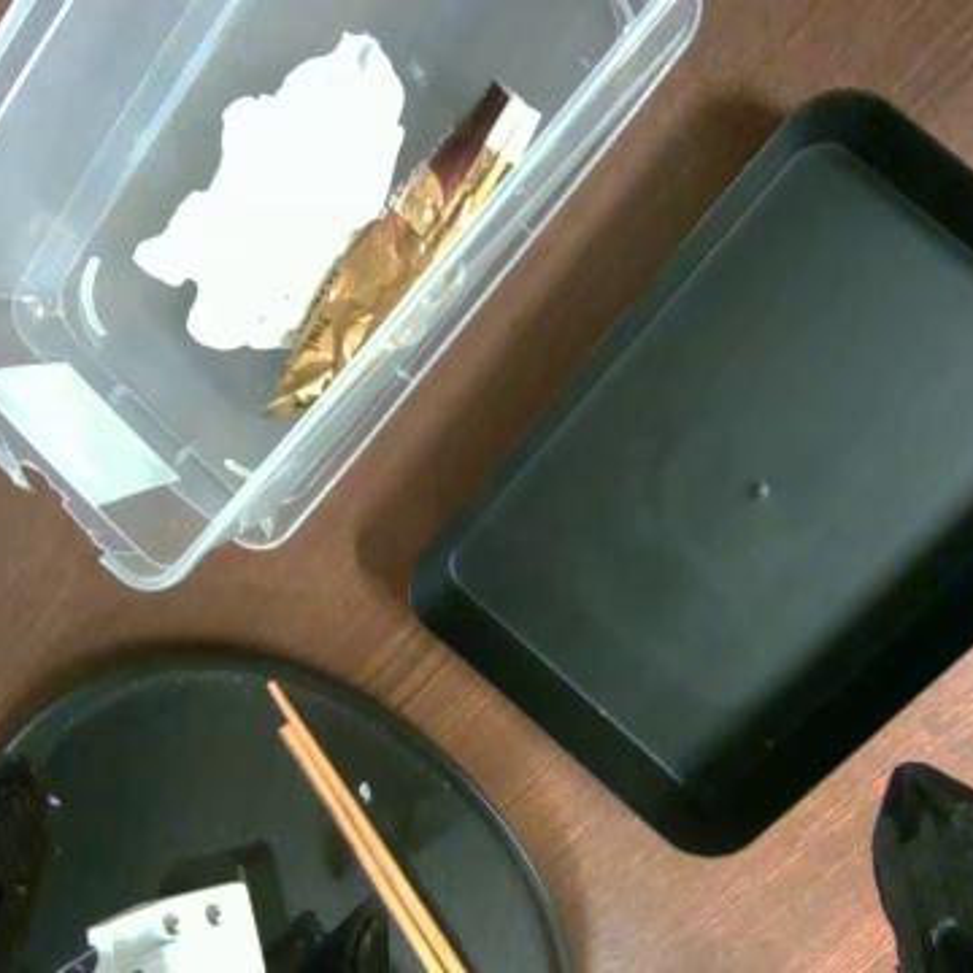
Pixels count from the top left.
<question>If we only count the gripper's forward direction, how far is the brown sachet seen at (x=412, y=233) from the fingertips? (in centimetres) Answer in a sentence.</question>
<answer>Measured along the approach axis, the fingertips are short of the brown sachet seen at (x=412, y=233) by 31.0 cm.</answer>
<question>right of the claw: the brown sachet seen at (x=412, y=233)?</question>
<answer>no</answer>
